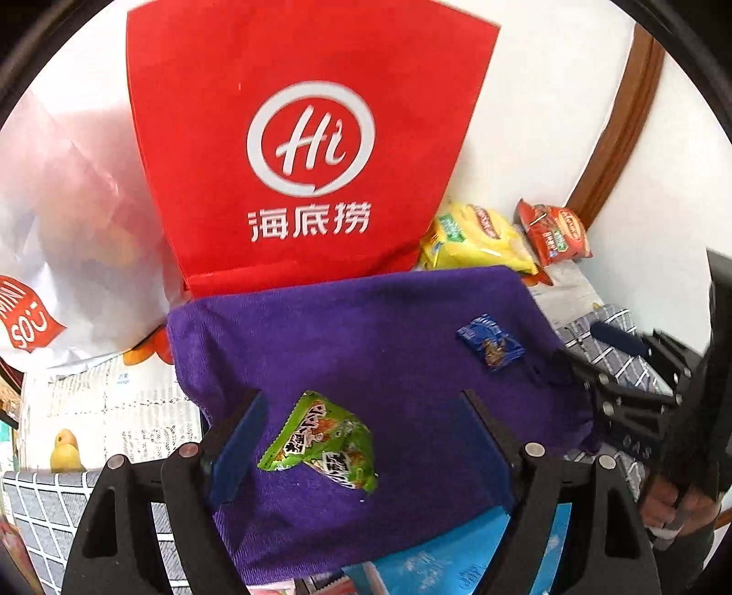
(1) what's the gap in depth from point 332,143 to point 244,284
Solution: 3 inches
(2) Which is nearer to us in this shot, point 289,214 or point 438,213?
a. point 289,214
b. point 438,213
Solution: a
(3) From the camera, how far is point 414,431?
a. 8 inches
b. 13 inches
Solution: a
